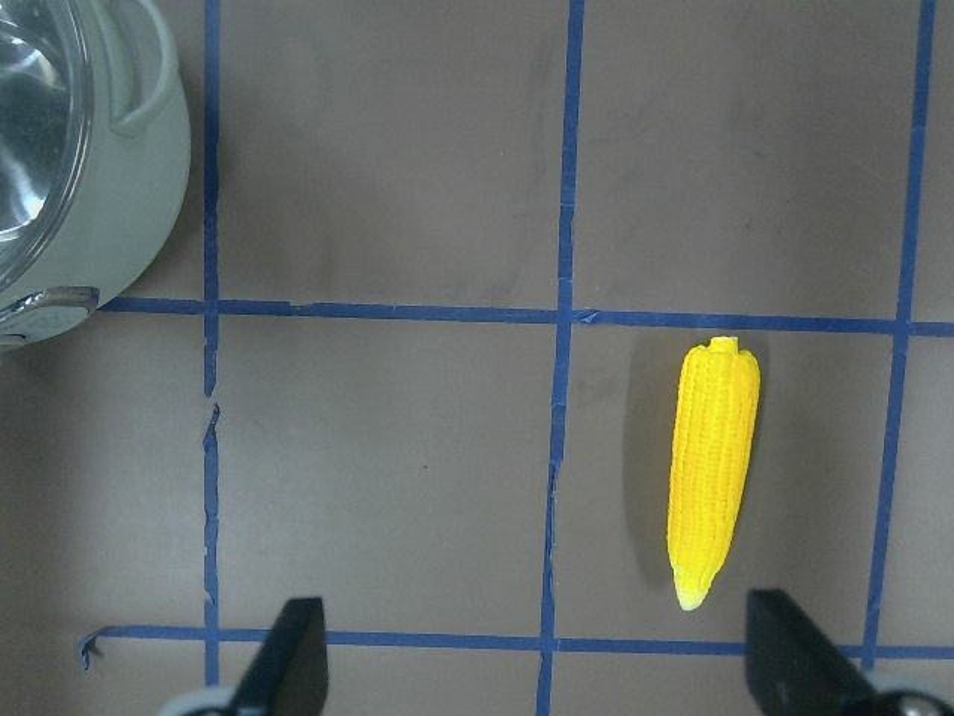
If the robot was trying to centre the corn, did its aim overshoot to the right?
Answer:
No
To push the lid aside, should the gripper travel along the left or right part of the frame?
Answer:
Left
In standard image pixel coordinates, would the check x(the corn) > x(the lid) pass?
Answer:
Yes
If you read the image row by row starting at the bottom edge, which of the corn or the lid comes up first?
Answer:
The corn
